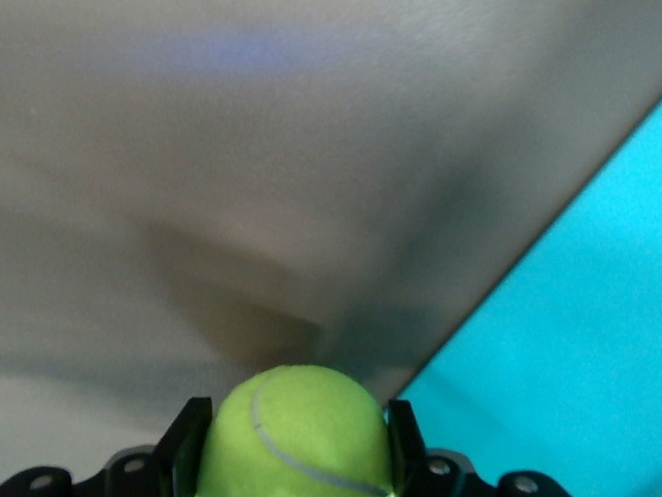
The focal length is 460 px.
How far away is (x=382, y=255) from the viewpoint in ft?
0.53

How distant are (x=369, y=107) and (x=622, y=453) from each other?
248 mm

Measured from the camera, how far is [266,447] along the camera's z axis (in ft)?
0.40

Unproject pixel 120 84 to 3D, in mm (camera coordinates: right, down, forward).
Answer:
(-50, -39, 109)

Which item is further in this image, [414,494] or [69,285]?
[69,285]

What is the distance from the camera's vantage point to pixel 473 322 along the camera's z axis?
19.2 centimetres

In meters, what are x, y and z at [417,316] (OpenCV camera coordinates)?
(0.035, 0.027, 0.185)

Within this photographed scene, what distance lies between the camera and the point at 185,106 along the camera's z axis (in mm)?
116

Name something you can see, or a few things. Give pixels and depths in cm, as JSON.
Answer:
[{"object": "yellow-green tennis ball", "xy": [295, 454], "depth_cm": 12.1}]

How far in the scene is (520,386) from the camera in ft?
0.70

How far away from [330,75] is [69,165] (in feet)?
0.23

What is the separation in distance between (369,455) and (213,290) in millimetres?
70

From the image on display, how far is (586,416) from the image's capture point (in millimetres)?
234

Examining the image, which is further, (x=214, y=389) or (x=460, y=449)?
(x=460, y=449)

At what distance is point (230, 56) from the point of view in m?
0.11

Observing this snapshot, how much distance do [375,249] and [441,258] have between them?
28mm

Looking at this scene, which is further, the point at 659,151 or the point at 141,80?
the point at 659,151

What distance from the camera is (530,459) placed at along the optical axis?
9.44 inches
